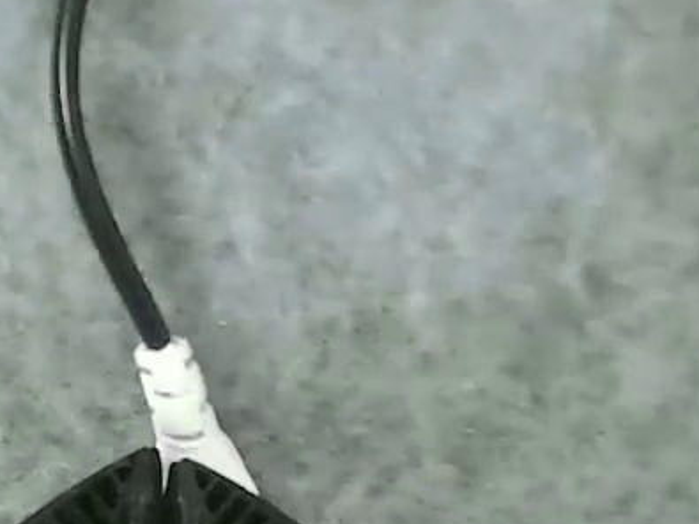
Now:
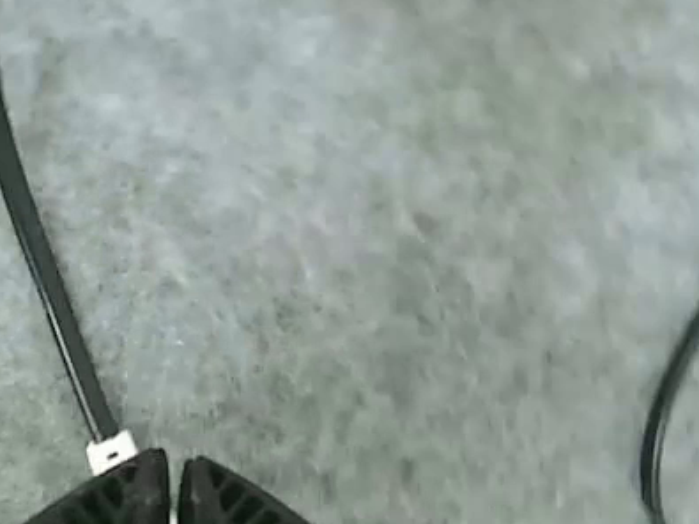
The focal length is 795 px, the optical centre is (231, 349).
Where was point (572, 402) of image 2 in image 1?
out of view
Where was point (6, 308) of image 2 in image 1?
[20, 208]
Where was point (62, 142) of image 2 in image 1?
[160, 21]
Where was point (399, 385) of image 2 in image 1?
[473, 457]
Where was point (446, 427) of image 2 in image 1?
[509, 522]
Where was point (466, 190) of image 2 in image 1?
[670, 254]
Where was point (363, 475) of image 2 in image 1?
out of view
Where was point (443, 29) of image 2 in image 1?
out of view
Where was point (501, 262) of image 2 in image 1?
[671, 359]
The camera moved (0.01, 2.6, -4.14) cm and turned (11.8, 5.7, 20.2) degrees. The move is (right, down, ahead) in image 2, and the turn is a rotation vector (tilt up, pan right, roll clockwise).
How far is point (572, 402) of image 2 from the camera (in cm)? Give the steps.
Match in image 1: out of view, so can't triangulate
Depth ≈ 19.3 cm
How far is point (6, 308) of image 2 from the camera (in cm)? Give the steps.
Match in image 1: (20, 208)
Lens distortion: small
Corrected for the turn = (20, 208) rotated by (-11.8, -5.7, -20.2) degrees = (-73, 466)
Disparity in y = 466 − 308 = 158 px
Pixels from centre = 466 − 349 = 117 px
Depth = (focal length × move down − pixels from centre × move ahead) / disparity = (795 × 2.6 − 117 × (-4.14)) / 158 = (2067 − (-484.38)) / 158 = 2551.38 / 158 = 16.1 cm
